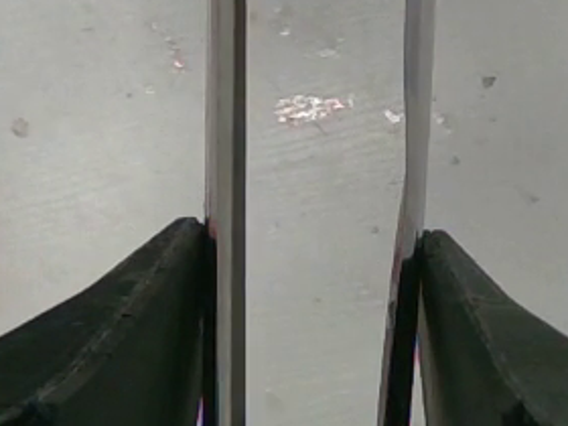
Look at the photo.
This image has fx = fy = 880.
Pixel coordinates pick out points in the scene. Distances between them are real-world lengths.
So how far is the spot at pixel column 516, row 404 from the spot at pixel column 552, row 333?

2.5 centimetres

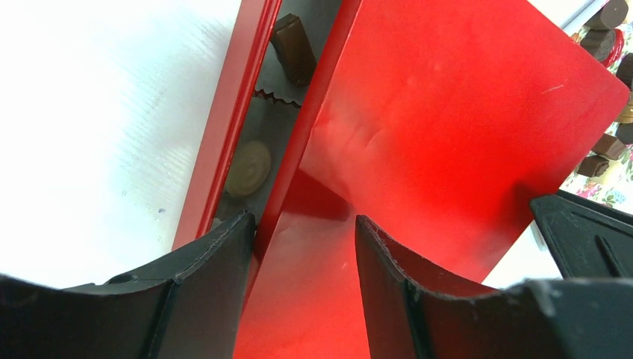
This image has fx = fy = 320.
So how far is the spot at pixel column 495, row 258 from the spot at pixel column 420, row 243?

8.3 centimetres

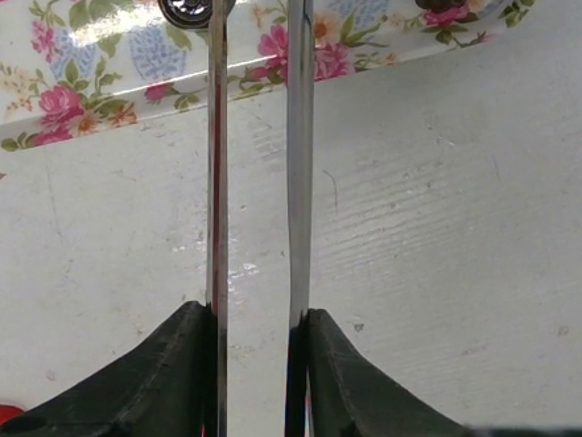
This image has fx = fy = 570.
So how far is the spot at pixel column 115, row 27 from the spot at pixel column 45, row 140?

5.5 centimetres

